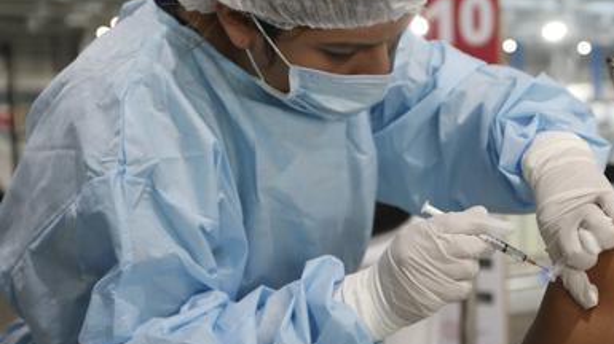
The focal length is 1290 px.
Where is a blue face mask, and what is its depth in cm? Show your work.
Position in the image: (324, 88)
Opposite edges: (251, 64), (380, 101)
Size in the image = sqrt((380 - 251)^2 + (101 - 64)^2) = 134 px
Real size: about 15.9 cm
Distance = focal length * real size / size in the image = 1290 * 15.9 / 134 = 153.1 cm
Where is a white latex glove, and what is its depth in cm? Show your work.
Position in the image: (573, 207)
Opposite edges: (555, 132), (595, 304)
Size in the image = sqrt((595 - 555)^2 + (304 - 132)^2) = 177 px
Real size: about 19.5 cm
Distance = focal length * real size / size in the image = 1290 * 19.5 / 177 = 142.1 cm
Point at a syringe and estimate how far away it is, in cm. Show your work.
Position in the image: (499, 246)
Opposite edges: (425, 206), (557, 276)
Size in the image = sqrt((557 - 425)^2 + (276 - 206)^2) = 149 px
Real size: about 16.1 cm
Distance = focal length * real size / size in the image = 1290 * 16.1 / 149 = 139.4 cm
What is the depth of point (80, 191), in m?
1.364
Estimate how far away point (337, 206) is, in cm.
163.5
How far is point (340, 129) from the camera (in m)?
1.639
